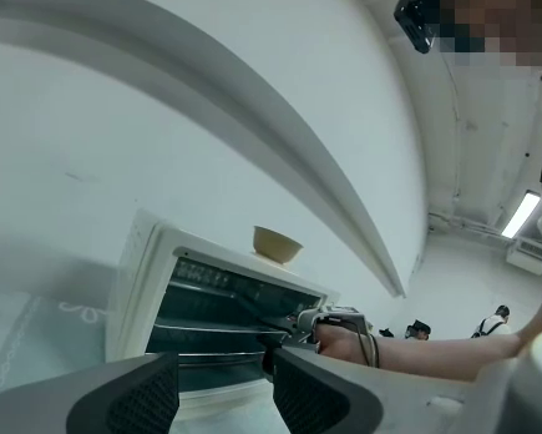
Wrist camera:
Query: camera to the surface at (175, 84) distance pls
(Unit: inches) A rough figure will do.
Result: 18 inches
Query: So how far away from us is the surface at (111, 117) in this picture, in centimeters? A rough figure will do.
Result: 36 centimeters
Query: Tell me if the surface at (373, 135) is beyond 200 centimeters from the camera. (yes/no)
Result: no
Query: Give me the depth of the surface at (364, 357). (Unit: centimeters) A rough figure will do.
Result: 20 centimeters
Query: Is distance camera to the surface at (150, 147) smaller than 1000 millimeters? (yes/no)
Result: yes
